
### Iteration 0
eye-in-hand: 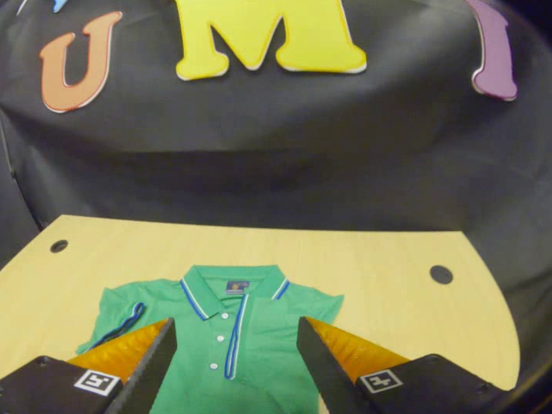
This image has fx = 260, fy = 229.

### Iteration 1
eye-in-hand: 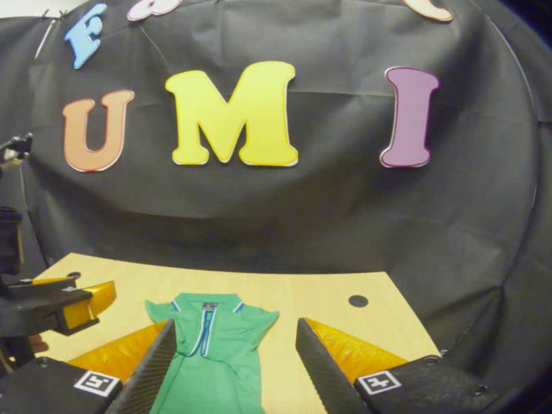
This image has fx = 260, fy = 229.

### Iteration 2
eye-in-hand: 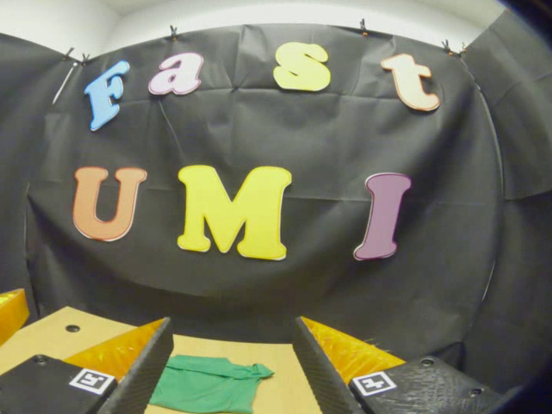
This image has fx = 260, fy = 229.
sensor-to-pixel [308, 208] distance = 73.3 cm.
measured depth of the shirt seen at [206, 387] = 43.3 cm.
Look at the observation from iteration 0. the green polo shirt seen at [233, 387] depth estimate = 21.8 cm.
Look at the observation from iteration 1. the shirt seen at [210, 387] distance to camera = 31.0 cm.
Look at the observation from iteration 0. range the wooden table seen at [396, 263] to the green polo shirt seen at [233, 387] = 36.1 cm.
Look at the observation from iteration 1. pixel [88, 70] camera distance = 55.6 cm.
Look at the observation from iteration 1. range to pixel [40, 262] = 65.6 cm.
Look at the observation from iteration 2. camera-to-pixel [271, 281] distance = 73.9 cm.
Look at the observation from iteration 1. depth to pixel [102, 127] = 60.7 cm.
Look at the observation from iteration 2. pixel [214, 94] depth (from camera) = 77.5 cm.
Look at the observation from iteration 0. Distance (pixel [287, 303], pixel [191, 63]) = 49.1 cm.
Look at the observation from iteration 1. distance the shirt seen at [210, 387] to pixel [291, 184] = 54.9 cm.
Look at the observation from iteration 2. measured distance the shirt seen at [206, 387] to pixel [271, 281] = 41.2 cm.
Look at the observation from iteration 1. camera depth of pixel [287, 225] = 68.7 cm.
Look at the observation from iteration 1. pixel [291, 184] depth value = 63.6 cm.
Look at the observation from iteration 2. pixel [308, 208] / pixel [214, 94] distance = 54.9 cm.
